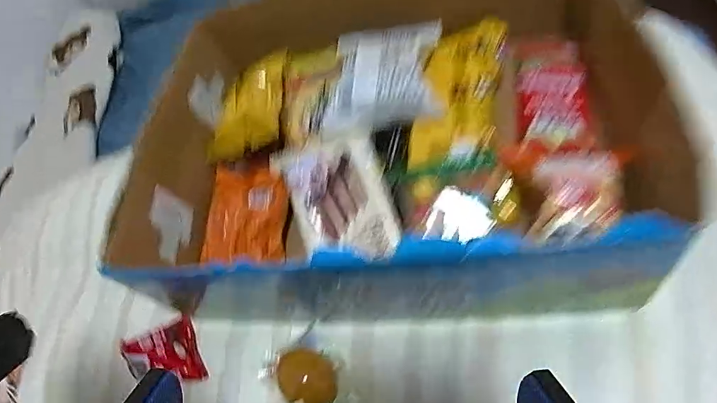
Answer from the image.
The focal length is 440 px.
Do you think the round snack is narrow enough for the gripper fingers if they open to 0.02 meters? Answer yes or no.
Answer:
No.
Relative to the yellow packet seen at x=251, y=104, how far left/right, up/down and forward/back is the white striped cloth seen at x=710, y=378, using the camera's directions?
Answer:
0.313 meters to the right / 0.205 meters down / 0.140 meters back.
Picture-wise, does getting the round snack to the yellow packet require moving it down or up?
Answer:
Up.
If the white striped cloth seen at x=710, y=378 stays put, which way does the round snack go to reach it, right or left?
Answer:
Right.
